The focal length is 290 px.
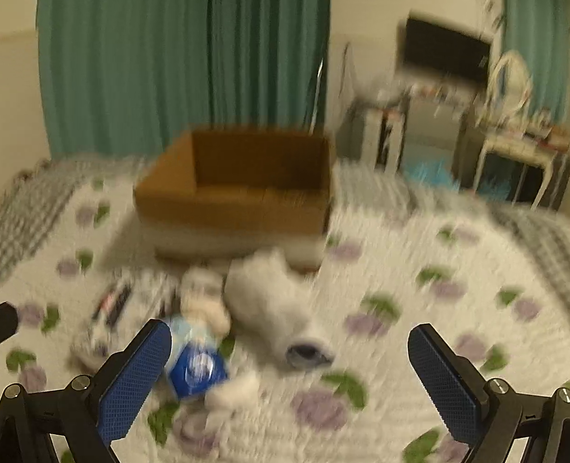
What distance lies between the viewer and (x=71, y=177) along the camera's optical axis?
419 mm

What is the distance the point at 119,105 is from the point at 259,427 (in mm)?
1360

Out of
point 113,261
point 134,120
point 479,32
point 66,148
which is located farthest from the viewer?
point 479,32

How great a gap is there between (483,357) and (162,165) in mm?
430

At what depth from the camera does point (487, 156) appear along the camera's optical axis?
5.603 ft

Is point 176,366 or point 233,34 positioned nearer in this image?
point 176,366

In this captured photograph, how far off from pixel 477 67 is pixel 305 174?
6.897ft

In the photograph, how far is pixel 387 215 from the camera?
1.402 feet

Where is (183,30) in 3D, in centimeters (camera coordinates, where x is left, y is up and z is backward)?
(64.6, 127.8, -139.3)

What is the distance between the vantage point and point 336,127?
205.1cm

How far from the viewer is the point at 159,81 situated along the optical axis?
1.31m

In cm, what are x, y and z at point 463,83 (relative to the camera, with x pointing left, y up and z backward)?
(-132.7, 112.6, -160.5)

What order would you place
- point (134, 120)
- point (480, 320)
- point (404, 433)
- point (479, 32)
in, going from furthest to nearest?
point (479, 32)
point (134, 120)
point (480, 320)
point (404, 433)

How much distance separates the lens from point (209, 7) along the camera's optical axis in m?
1.58

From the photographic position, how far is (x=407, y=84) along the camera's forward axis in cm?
173.7

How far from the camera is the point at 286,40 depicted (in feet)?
5.80

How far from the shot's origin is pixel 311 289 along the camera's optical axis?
0.32 m

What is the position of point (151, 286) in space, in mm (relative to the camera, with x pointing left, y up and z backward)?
(131, -53, -255)

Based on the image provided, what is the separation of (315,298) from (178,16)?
1844mm

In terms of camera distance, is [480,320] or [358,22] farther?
[358,22]

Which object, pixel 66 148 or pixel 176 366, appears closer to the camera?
pixel 176 366

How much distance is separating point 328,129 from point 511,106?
1549 mm

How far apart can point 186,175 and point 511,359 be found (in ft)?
1.61
